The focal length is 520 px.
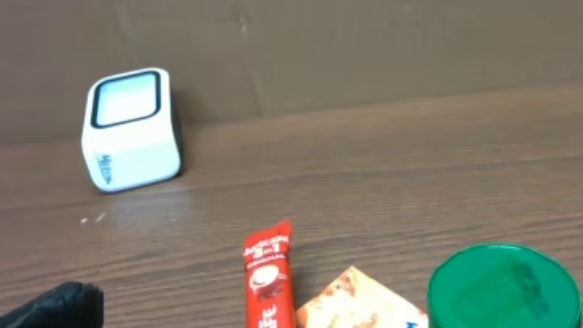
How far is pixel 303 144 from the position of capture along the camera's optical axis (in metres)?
0.565

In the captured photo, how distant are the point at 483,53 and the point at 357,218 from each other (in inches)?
10.85

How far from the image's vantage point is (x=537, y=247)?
0.348 metres

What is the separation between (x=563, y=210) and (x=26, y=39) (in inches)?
24.97

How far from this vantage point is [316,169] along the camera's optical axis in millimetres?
510

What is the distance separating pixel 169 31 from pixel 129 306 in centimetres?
34.7

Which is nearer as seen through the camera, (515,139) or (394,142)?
(515,139)

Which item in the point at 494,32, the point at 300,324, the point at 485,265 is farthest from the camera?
the point at 494,32

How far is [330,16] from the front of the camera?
1.892 feet

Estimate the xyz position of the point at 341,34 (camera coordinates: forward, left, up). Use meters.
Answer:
(0.585, -0.059, 0.150)

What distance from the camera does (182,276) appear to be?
16.26 inches

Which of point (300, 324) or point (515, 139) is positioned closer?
point (300, 324)

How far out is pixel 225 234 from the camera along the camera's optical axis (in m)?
0.449

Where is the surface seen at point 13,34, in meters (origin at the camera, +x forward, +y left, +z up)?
(0.664, 0.339, 0.161)

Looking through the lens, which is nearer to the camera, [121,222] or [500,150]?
[500,150]

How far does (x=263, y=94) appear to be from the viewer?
0.642m

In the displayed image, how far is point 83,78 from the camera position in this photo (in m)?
0.678

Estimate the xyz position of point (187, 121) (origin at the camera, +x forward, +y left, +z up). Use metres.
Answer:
(0.682, 0.132, 0.056)

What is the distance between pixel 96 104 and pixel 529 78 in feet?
1.586

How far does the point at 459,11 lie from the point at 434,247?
0.299 meters

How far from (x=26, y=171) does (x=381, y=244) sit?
465mm

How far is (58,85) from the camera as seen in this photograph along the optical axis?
2.263 ft

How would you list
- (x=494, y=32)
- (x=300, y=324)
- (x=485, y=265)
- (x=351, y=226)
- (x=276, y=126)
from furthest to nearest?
(x=276, y=126) → (x=494, y=32) → (x=351, y=226) → (x=300, y=324) → (x=485, y=265)
